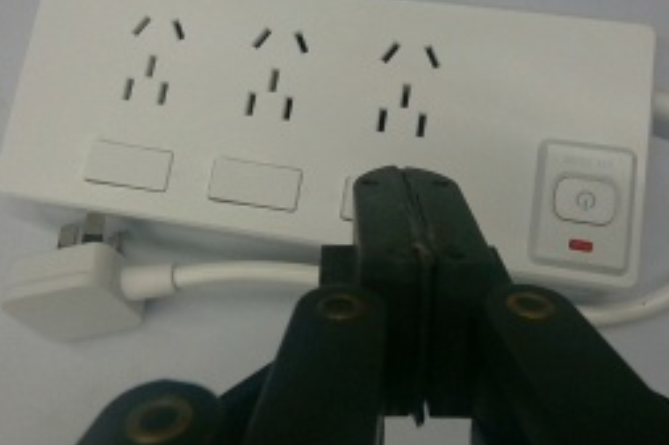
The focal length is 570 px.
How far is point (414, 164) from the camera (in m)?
0.18
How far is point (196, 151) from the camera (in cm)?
19.0
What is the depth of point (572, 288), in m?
0.17
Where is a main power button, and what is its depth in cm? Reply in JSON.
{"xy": [580, 198], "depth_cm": 17.1}
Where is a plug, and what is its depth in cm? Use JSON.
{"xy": [61, 290], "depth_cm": 17.4}
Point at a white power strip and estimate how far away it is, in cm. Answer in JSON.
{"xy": [320, 117], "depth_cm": 18.7}
